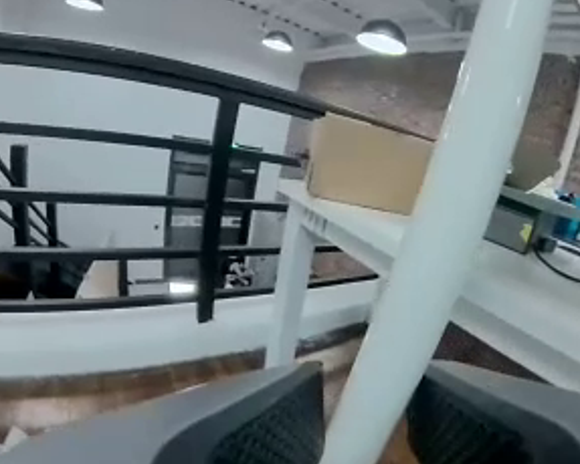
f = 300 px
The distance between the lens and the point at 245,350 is 1.2 m.
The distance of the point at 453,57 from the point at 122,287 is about 6.2 m.
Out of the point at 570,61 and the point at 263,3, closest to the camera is the point at 570,61.
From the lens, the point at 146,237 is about 6.0 m away.
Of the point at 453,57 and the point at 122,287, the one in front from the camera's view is the point at 453,57.
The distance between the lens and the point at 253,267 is 7.4 m.
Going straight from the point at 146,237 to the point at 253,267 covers 2.5 m.
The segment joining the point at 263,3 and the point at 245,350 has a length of 5.9 m.
